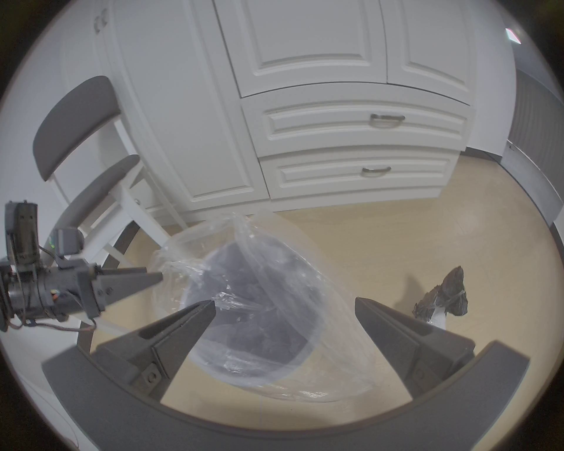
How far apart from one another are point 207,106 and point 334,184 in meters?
0.483

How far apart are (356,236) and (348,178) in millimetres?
207

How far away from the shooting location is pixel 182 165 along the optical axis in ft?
1.574

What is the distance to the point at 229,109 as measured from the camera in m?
0.349

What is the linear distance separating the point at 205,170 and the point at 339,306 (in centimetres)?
61.5

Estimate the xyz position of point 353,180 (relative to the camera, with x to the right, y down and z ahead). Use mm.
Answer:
(257, -165, 507)

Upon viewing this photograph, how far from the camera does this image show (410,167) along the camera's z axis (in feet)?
1.428

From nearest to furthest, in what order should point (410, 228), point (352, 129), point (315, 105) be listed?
point (315, 105) < point (352, 129) < point (410, 228)

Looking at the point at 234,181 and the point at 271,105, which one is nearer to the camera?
the point at 271,105

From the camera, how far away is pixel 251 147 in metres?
0.437

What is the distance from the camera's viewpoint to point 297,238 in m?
0.545

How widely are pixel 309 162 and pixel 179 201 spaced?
0.587 metres

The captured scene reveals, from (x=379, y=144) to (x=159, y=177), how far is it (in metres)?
0.823

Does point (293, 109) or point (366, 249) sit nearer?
point (293, 109)

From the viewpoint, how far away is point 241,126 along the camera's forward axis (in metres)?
0.388

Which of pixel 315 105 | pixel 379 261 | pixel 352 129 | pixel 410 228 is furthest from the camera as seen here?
pixel 410 228

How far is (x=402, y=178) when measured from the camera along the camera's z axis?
1.562 feet

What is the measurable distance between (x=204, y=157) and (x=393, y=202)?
0.770m

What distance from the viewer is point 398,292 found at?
0.347 metres

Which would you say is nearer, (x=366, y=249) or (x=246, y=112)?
(x=246, y=112)

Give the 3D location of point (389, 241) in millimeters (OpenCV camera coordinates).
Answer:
(369, 52, 460)

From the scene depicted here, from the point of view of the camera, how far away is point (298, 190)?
0.560 metres

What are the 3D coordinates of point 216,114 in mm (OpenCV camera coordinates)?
(-188, -319, 357)
